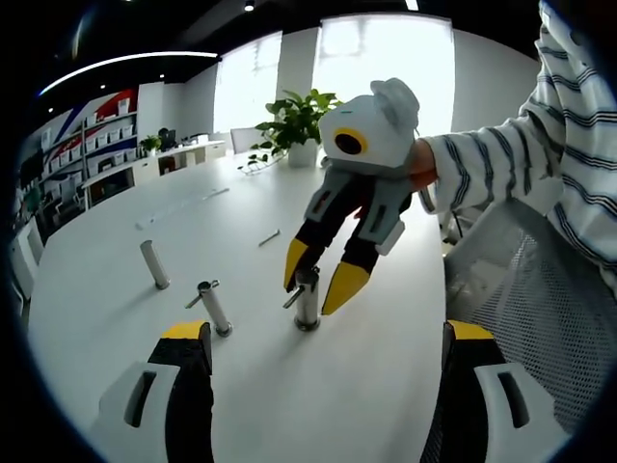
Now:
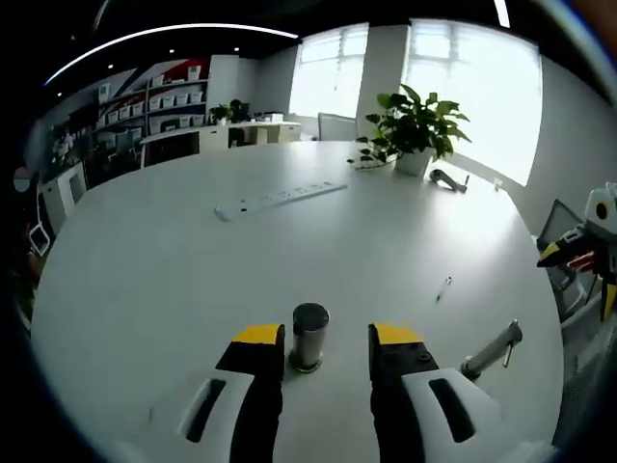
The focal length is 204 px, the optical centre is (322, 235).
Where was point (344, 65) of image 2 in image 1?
[260, 76]
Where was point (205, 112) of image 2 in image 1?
[137, 145]
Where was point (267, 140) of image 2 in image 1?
[195, 162]
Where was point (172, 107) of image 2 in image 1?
[106, 145]
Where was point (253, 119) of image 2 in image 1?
[180, 144]
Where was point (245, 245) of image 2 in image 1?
[149, 239]
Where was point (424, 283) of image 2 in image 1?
[255, 237]
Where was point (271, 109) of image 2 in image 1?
[196, 132]
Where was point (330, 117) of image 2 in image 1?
[243, 130]
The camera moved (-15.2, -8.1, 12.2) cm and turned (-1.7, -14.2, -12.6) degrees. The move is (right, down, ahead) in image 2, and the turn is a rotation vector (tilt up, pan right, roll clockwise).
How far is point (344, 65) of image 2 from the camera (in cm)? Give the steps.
Match in image 1: (260, 76)
Lens distortion: too large to triangulate
Depth ≈ 244.0 cm
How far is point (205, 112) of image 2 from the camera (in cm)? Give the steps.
Match in image 1: (137, 145)
Lens distortion: too large to triangulate
Depth ≈ 360.9 cm
